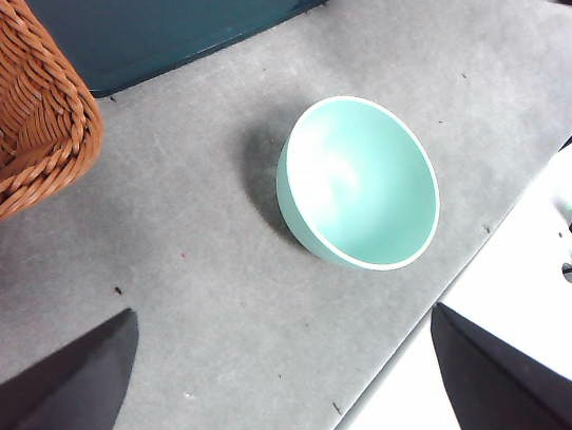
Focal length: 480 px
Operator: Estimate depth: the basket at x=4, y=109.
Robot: 255 mm
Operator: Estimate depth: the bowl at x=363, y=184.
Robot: 377 mm
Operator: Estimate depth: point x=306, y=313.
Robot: 328 mm
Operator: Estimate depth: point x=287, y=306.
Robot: 322 mm
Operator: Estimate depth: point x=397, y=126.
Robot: 348 mm
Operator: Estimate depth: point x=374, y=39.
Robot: 439 mm
